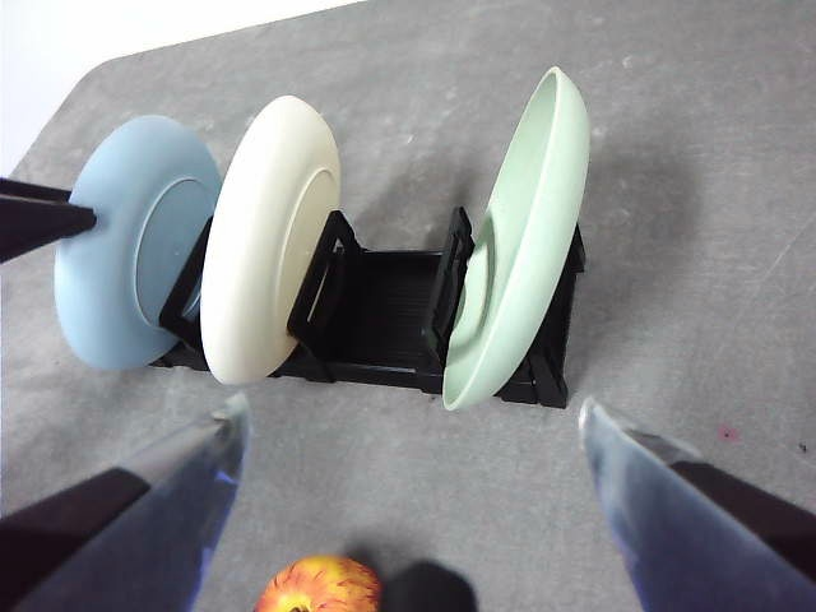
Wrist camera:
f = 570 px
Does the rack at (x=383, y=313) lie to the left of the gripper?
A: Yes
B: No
A
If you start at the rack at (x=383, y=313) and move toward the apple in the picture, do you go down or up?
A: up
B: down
B
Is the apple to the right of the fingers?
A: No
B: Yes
A
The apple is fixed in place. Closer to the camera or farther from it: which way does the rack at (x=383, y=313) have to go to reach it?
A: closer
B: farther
A
